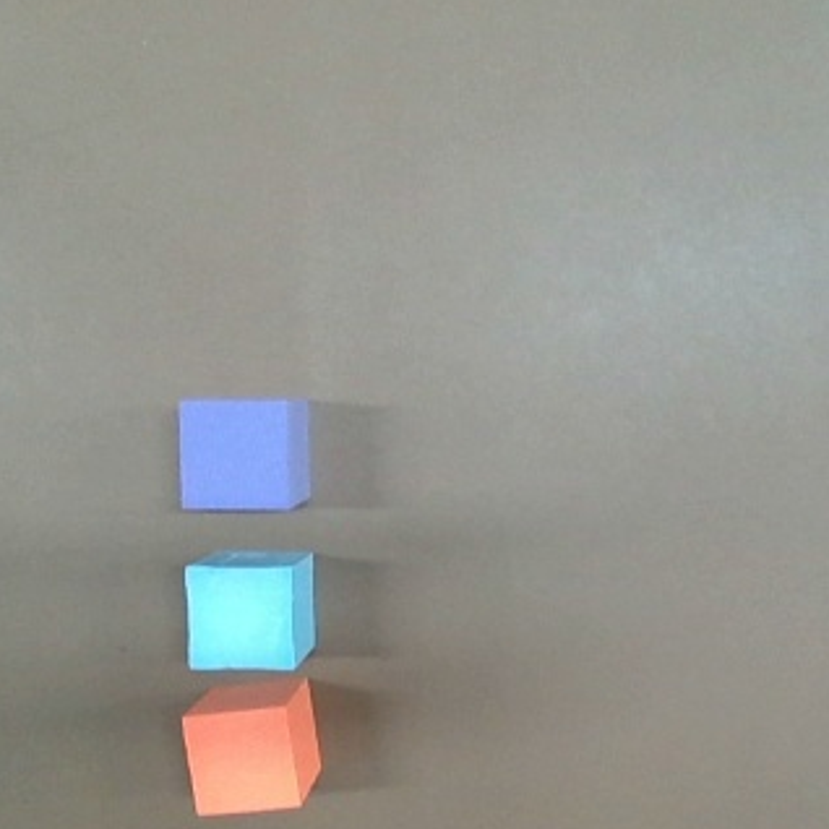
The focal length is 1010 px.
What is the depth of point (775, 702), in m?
0.630
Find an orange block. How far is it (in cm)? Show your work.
Location: (251, 731)
Edge pixels: (190, 756), (316, 738)
Span in the image = √((316 - 190)² + (756 - 738)²) = 127 px
Physical span ≈ 7.5 cm
Distance = focal length × physical span / span in the image = 1010 × 7.5 / 127 = 59.6 cm
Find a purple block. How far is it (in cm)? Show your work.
Location: (246, 462)
Edge pixels: (181, 454), (308, 454)
Span in the image = 308 - 181 = 127 px
Physical span ≈ 7.2 cm
Distance = focal length × physical span / span in the image = 1010 × 7.2 / 127 = 57.3 cm
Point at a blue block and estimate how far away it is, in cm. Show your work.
Location: (251, 613)
Edge pixels: (250, 551), (250, 668)
Span in the image = 668 - 551 = 117 px
Physical span ≈ 6.8 cm
Distance = focal length × physical span / span in the image = 1010 × 6.8 / 117 = 58.7 cm
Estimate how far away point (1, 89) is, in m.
0.594
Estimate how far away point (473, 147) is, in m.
0.587
